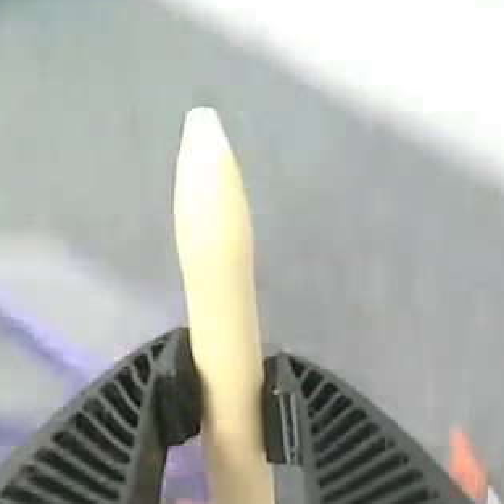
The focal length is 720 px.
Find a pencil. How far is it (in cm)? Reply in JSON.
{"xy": [211, 258], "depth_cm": 10.8}
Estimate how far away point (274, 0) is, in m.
0.527
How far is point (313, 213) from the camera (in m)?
0.466
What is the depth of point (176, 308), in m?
0.415
